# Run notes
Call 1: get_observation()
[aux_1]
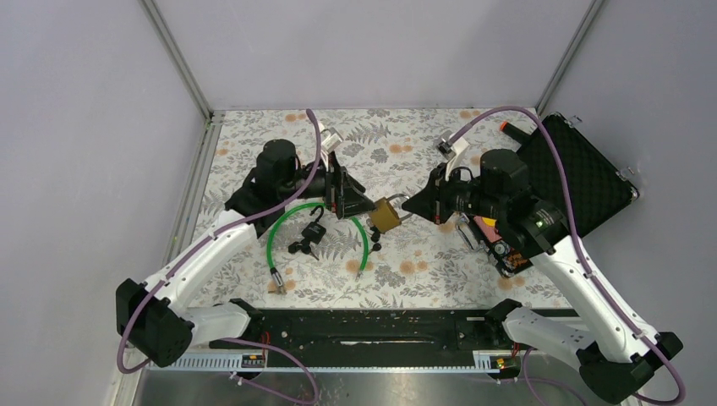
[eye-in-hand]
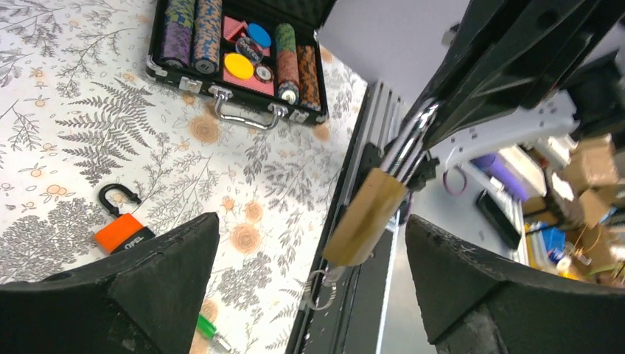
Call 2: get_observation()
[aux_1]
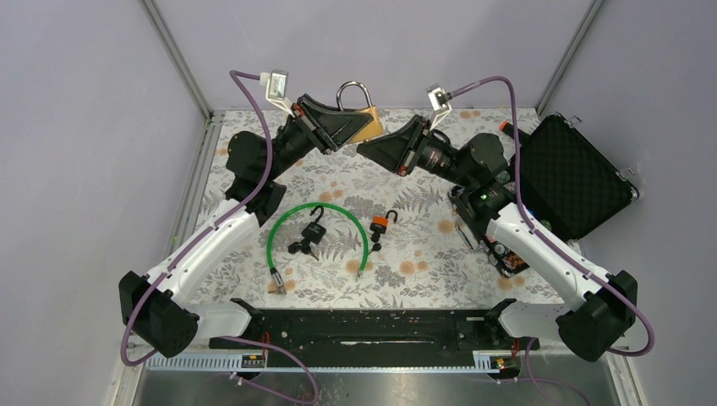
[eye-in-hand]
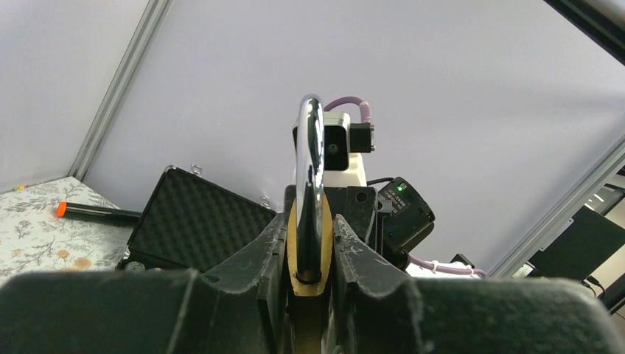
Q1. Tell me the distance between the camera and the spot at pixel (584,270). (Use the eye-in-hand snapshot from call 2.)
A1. 807 mm

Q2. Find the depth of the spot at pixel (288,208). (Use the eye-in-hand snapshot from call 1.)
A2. 495 mm

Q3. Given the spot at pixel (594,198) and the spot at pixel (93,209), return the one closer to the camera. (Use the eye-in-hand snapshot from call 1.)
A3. The spot at pixel (93,209)

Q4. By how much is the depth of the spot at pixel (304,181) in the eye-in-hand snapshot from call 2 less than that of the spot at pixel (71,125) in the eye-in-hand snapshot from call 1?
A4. 276 mm

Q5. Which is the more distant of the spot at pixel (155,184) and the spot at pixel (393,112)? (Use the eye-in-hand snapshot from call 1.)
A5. The spot at pixel (393,112)

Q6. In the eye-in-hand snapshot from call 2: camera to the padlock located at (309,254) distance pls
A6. 97 mm

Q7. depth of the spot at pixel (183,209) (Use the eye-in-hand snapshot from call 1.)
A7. 406 mm

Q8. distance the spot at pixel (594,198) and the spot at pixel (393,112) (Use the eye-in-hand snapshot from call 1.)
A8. 2737 mm

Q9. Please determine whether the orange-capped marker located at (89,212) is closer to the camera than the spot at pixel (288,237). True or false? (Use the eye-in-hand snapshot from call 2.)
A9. False

